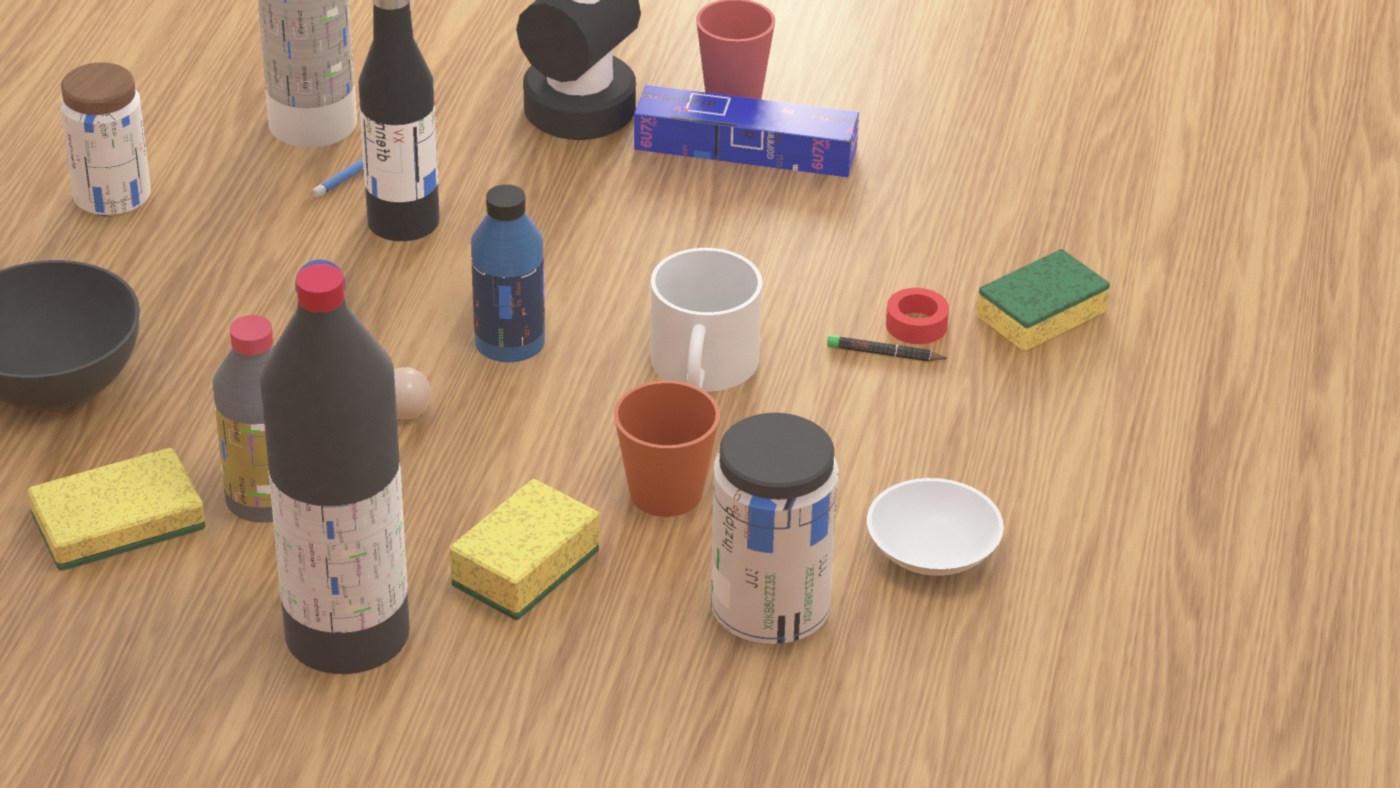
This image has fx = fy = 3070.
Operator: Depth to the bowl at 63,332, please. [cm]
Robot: 240
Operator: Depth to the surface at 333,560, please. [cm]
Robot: 206
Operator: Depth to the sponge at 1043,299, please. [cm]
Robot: 242
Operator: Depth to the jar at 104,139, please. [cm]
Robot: 249
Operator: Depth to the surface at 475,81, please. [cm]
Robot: 271
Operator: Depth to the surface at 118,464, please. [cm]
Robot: 226
